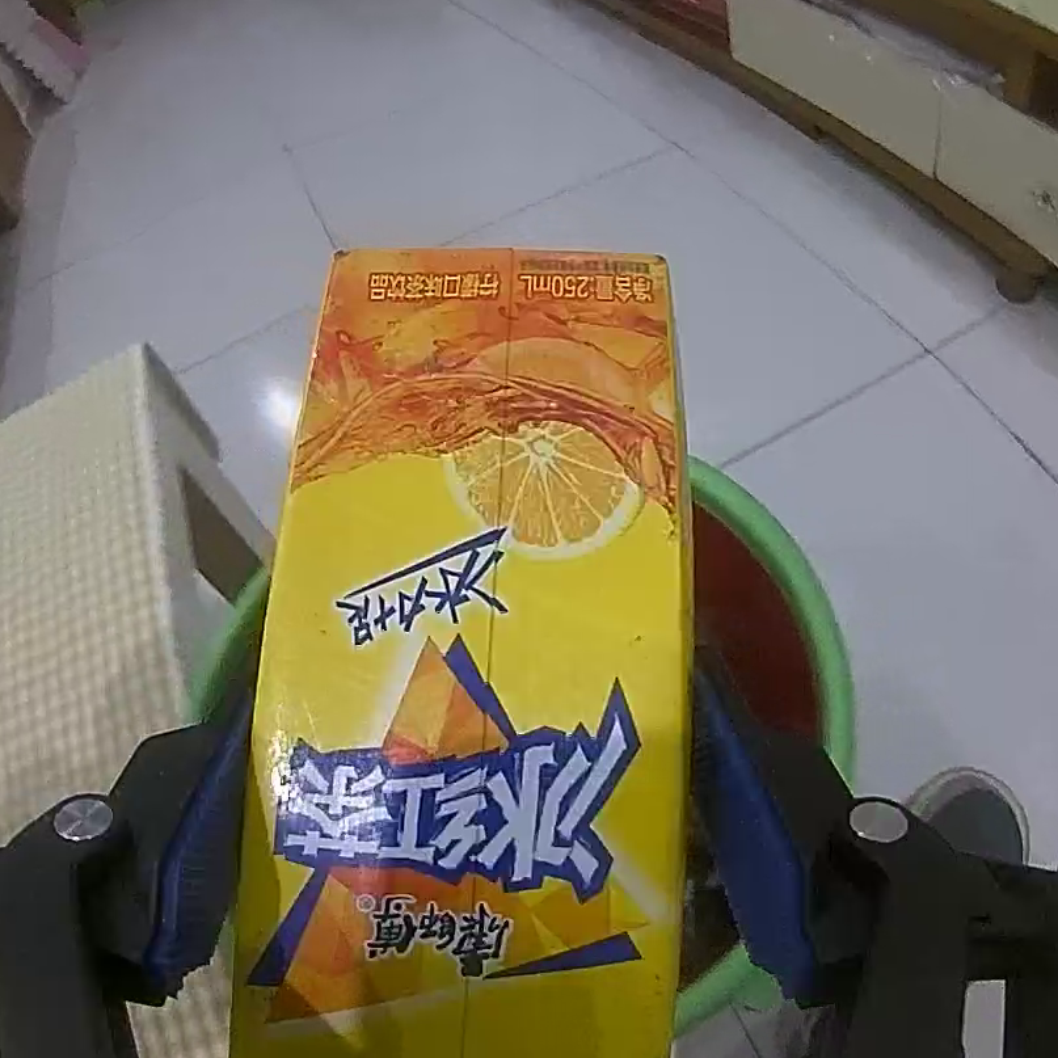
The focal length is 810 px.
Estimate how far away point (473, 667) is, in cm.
10.0
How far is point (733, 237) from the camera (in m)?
1.093
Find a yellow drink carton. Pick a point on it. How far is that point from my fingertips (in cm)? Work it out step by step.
Where the fingertips would meet: pixel (487, 686), depth ≈ 12.9 cm
Yellow drink carton: pixel (477, 709), depth ≈ 9.7 cm
Forward = object depth - fingertip depth = 9.7 - 12.9 = -3.2 cm
Right of the fingertips ≈ -0.1 cm
Down from the fingertips ≈ -0.6 cm
Distance = sqrt(forward^2 + right^2 + down^2) = sqrt((-3.2)^2 + (-0.1)^2 + (-0.6)^2) = 3.3 cm
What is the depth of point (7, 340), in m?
1.463
